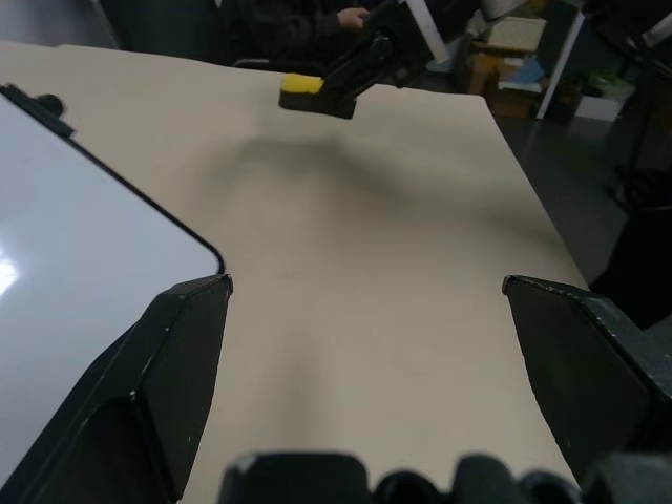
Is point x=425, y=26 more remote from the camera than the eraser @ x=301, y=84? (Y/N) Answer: N
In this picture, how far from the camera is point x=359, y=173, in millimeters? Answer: Approximately 391 mm
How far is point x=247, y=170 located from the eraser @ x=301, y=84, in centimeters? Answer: Approximately 9.0 cm
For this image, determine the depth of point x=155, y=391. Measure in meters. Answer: Approximately 0.062 m
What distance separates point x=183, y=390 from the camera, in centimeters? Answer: Approximately 7.1 cm
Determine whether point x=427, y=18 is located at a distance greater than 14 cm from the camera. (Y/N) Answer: Y
